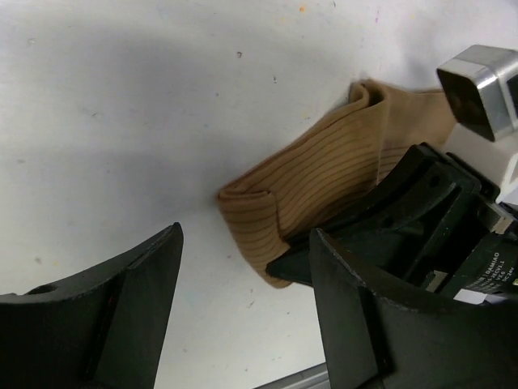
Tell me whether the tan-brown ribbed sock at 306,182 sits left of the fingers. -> no
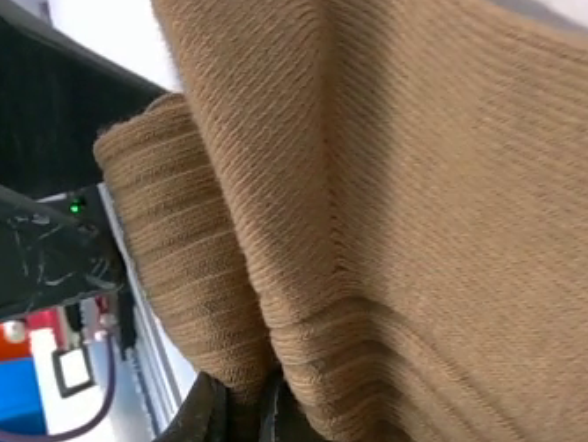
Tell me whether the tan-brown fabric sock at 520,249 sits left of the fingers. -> no
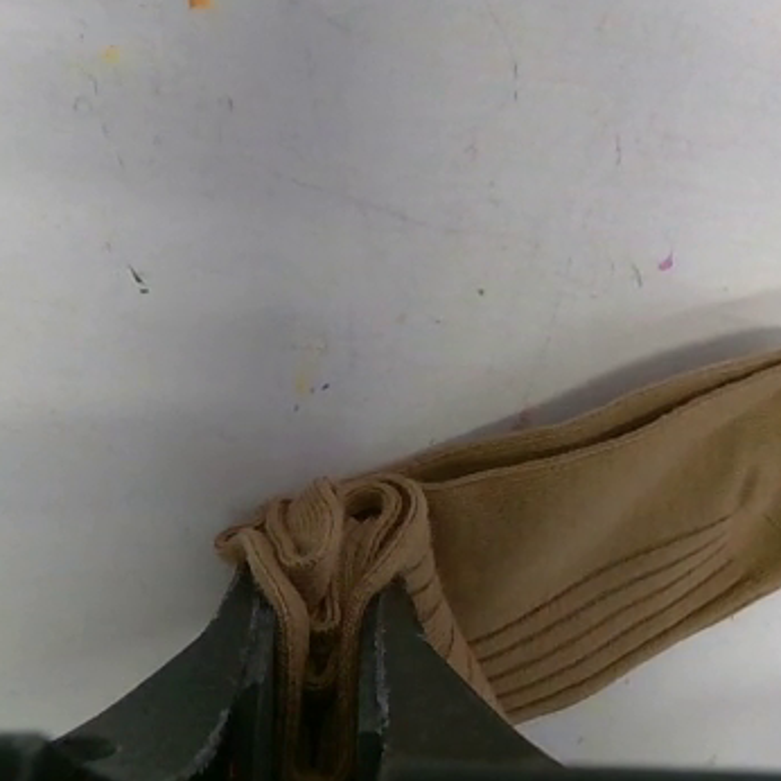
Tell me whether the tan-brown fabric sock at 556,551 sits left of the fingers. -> no
